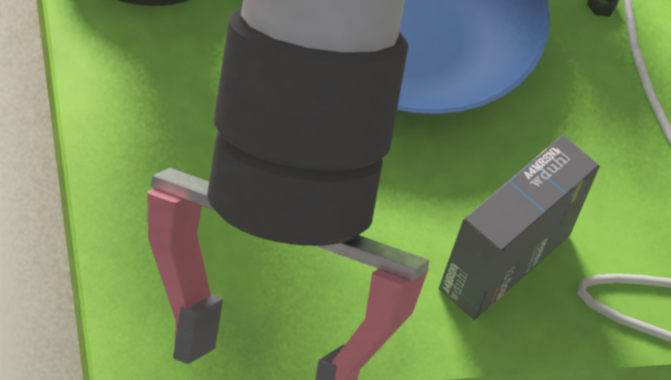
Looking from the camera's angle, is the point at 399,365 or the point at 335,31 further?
the point at 399,365

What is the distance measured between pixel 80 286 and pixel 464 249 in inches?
8.07

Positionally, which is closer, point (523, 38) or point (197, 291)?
point (197, 291)

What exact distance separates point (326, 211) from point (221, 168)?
48 mm

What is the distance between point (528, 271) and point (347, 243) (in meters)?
0.352

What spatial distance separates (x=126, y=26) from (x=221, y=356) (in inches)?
8.68

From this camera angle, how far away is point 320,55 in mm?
1007

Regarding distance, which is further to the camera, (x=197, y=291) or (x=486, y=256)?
(x=486, y=256)

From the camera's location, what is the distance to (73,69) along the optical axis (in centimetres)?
141.9

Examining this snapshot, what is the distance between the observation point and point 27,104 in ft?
7.124

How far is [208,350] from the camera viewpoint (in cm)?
111.2

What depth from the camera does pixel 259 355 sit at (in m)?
1.334

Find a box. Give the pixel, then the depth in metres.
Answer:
[517,226], 1.319 metres

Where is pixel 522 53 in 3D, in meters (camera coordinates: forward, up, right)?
(1.449, 0.078, 0.107)

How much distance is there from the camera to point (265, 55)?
3.319 ft

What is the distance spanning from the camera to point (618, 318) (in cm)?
137.7

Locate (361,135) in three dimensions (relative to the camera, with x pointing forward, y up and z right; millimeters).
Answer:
(1025, 22, 10)

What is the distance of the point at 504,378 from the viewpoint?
1351 mm
